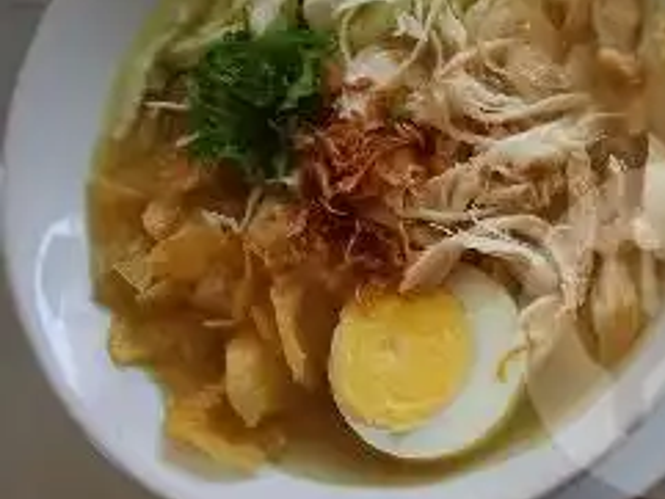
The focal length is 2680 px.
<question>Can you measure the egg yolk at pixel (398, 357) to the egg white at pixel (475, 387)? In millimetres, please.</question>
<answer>Roughly 21 millimetres</answer>
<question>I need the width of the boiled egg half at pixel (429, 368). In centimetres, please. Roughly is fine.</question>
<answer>Roughly 4 centimetres</answer>
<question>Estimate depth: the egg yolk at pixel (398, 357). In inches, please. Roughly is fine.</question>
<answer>Roughly 26 inches</answer>
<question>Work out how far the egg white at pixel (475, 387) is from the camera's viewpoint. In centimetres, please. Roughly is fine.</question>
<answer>Roughly 65 centimetres</answer>
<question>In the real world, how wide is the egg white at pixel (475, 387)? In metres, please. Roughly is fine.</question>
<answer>Roughly 0.04 metres</answer>
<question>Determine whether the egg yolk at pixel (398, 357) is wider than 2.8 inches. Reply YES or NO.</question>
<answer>NO</answer>
